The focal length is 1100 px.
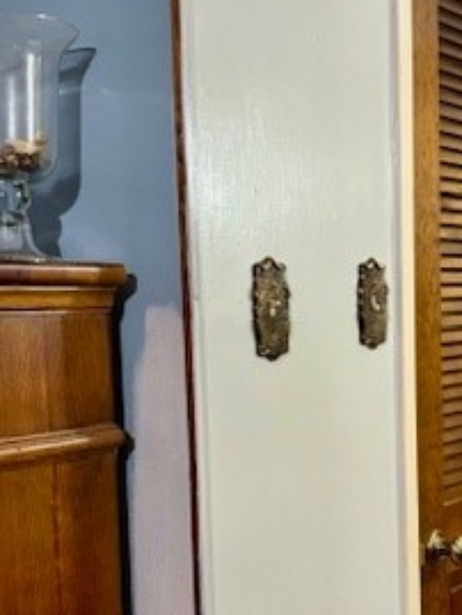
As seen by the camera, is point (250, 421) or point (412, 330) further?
point (412, 330)

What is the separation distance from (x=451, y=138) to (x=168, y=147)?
0.77 m

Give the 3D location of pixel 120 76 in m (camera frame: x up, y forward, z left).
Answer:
(0.31, 1.55, 0.15)

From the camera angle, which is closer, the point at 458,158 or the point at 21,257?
the point at 21,257

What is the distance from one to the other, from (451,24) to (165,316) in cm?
93

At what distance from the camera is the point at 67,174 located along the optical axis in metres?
1.62

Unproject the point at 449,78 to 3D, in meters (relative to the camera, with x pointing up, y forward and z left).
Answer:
(0.42, 2.07, -0.41)

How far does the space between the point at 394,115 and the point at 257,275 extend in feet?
1.58

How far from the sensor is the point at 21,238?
150 centimetres

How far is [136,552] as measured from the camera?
156 centimetres

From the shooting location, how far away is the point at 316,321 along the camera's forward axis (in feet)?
5.54

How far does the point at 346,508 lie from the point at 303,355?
10.8 inches

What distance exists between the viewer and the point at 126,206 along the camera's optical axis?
155 centimetres

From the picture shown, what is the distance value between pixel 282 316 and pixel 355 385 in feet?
0.77

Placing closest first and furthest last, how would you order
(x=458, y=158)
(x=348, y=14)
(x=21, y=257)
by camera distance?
1. (x=21, y=257)
2. (x=348, y=14)
3. (x=458, y=158)

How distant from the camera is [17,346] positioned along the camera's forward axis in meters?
1.41

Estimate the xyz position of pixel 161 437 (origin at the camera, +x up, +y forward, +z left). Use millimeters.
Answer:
(-181, 1519, 96)

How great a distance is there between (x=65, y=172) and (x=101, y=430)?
38 cm

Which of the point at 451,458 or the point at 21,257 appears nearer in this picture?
the point at 21,257

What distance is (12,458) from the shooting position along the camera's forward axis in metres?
1.39

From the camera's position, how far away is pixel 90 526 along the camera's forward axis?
149 centimetres

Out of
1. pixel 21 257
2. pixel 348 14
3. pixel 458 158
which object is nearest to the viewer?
pixel 21 257

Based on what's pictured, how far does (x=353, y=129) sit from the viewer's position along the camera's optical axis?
1.78 metres
